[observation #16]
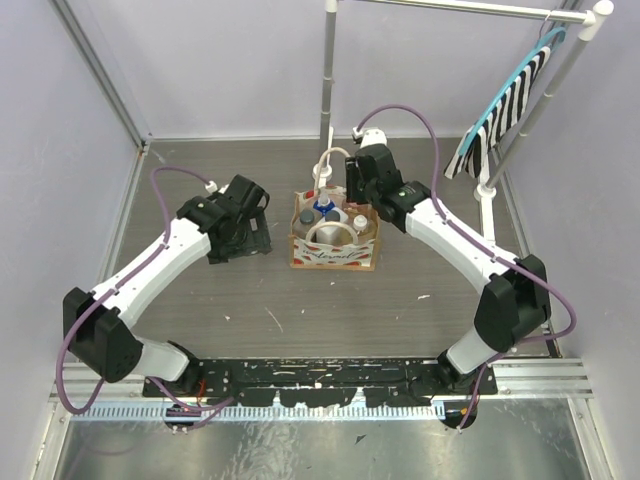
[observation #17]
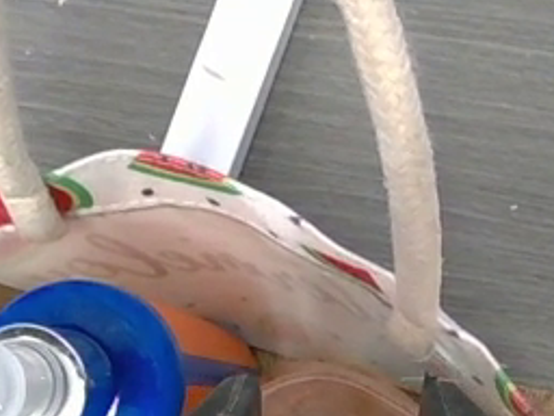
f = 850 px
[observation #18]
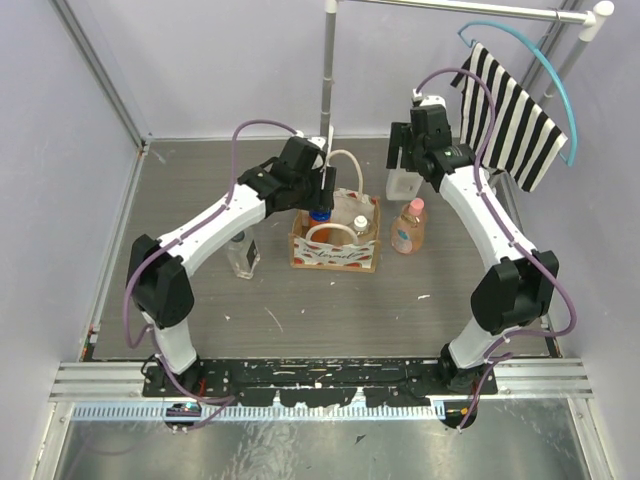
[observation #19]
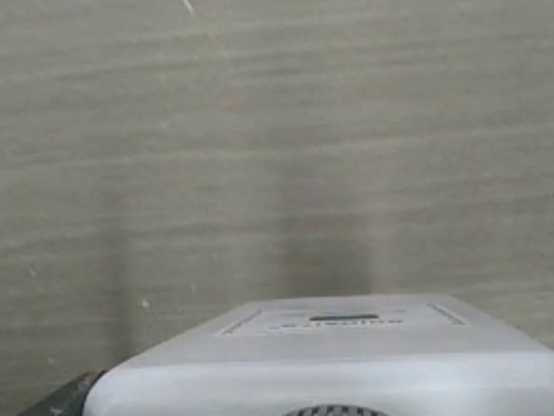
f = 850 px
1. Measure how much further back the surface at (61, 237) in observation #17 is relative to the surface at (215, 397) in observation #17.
10.4 centimeters
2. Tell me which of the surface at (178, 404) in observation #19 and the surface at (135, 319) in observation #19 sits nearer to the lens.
the surface at (178, 404) in observation #19
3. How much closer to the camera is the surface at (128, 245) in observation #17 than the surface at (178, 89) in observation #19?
15.1 centimeters
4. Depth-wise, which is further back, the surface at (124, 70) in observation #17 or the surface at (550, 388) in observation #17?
the surface at (124, 70) in observation #17
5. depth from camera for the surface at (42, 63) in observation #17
38.8 centimeters
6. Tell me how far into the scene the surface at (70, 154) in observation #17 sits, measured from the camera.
37.7 centimeters
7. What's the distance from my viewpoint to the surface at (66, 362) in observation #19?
38.5 centimeters
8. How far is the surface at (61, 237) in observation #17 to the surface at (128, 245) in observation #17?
2.1 centimeters
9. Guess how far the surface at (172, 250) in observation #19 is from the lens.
38.8 centimeters
